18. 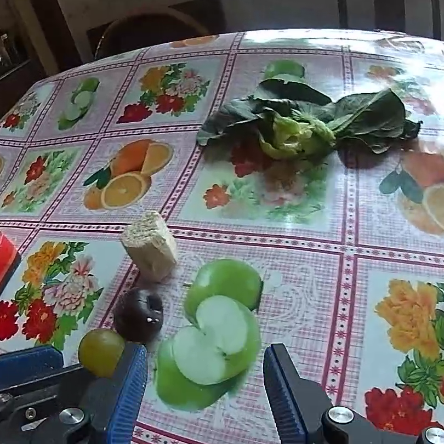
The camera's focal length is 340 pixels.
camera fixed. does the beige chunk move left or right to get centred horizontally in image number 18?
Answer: right
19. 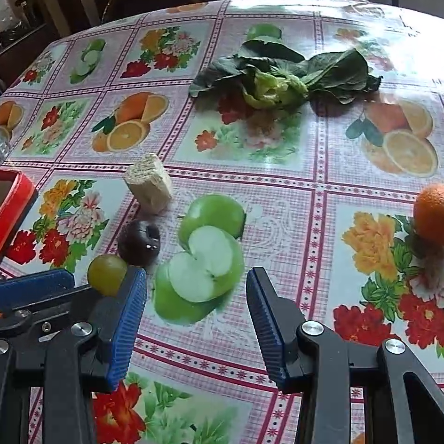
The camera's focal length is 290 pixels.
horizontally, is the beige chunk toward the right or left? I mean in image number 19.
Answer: left
